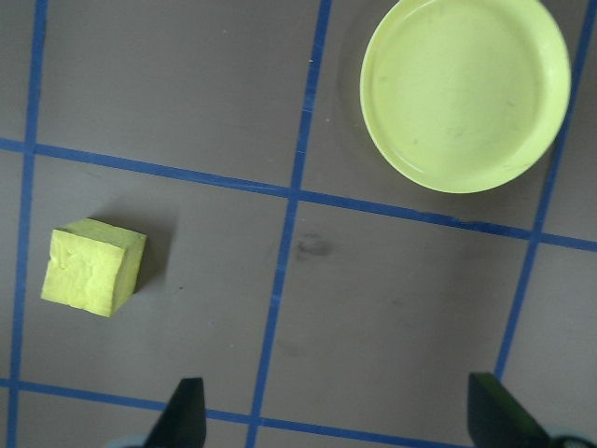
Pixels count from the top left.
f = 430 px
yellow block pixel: <92, 267>
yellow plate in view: Yes.
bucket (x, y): Not in view.
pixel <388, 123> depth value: 39 cm.
